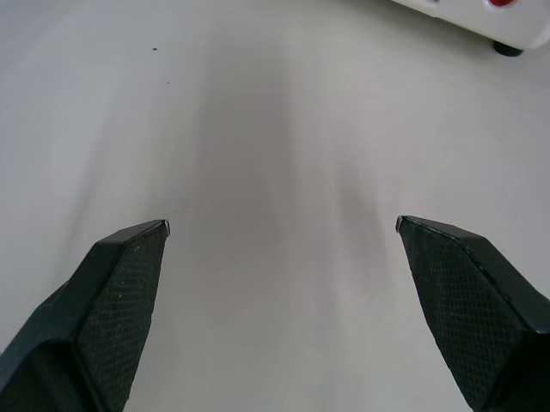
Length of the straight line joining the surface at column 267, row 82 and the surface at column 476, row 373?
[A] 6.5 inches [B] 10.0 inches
A
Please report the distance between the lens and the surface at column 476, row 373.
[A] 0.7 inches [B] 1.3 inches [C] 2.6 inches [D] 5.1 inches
C
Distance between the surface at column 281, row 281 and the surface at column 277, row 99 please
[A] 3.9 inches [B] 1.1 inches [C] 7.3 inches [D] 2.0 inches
A
